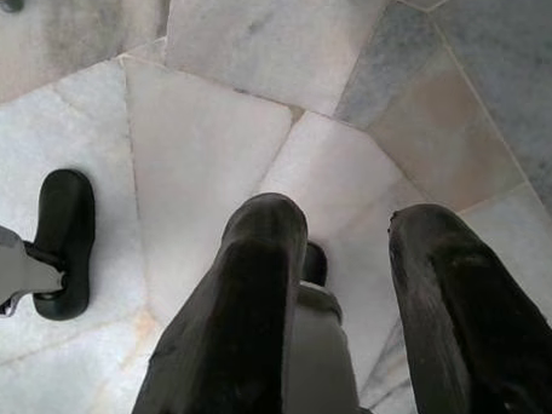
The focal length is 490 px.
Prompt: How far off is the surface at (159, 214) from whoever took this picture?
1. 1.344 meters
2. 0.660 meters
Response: 2. 0.660 meters

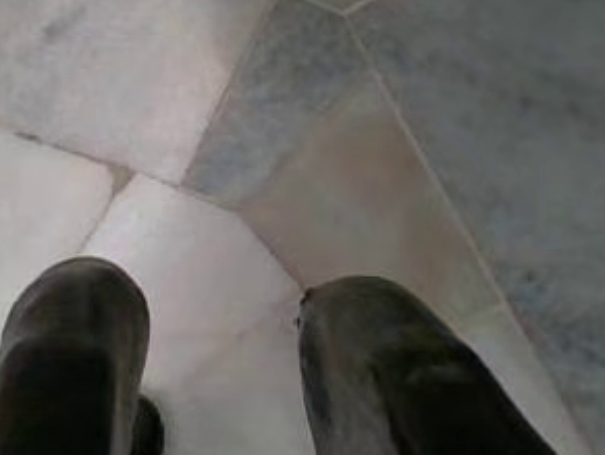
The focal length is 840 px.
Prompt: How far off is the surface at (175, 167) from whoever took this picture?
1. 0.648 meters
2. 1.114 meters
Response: 1. 0.648 meters

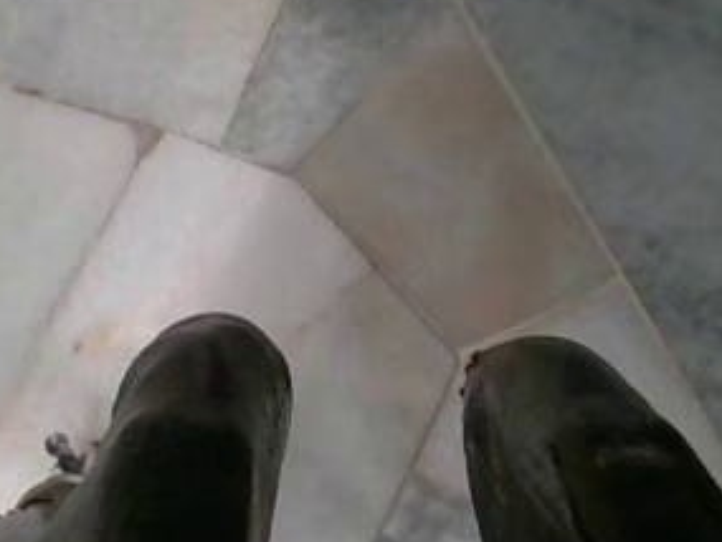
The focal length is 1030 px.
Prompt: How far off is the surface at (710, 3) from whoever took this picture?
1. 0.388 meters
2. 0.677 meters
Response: 2. 0.677 meters

